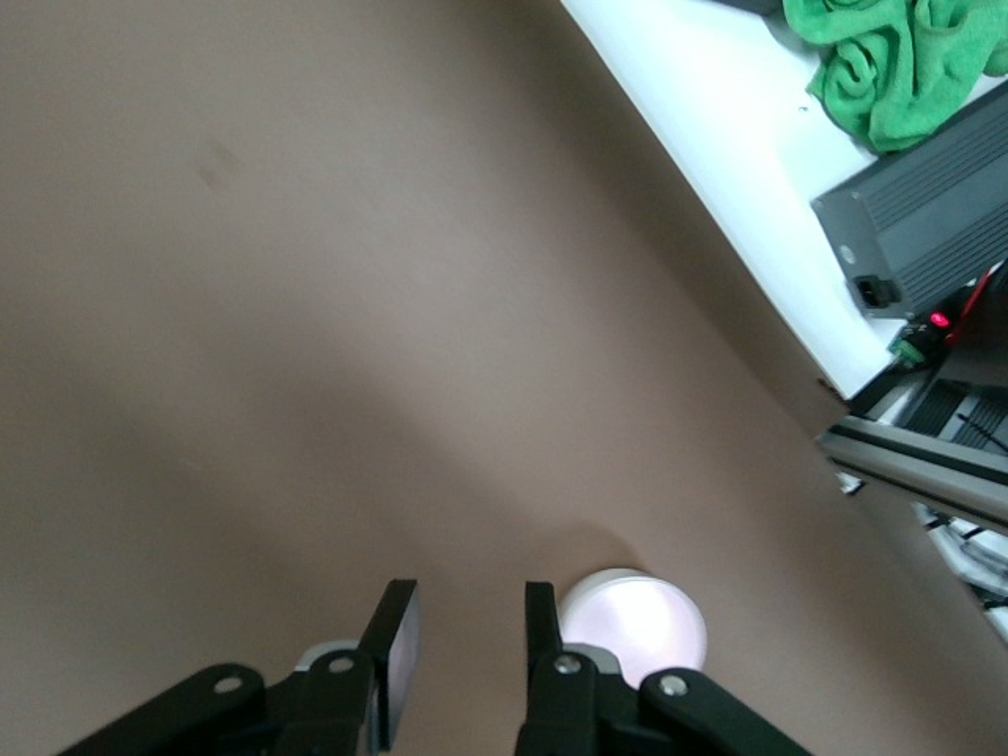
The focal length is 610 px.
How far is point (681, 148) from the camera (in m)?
0.49
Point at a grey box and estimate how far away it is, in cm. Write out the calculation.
Position in the image: (931, 221)
Opposite edges: (905, 152), (980, 272)
Size in pixels = √((980 - 905)² + (272 - 152)²) = 142 px
Physical size ≈ 11.7 cm
Depth = focal length × physical size / size in pixels = 610 × 11.7 / 142 = 50.3 cm
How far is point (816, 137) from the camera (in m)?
0.52
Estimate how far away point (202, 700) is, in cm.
10.4
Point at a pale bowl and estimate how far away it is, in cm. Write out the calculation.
Position in the image: (638, 619)
Opposite edges: (572, 588), (702, 665)
Size in pixels = √((702 - 572)² + (665 - 588)²) = 151 px
Physical size ≈ 12.7 cm
Depth = focal length × physical size / size in pixels = 610 × 12.7 / 151 = 51.3 cm
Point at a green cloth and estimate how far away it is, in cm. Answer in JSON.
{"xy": [890, 63], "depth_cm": 49.4}
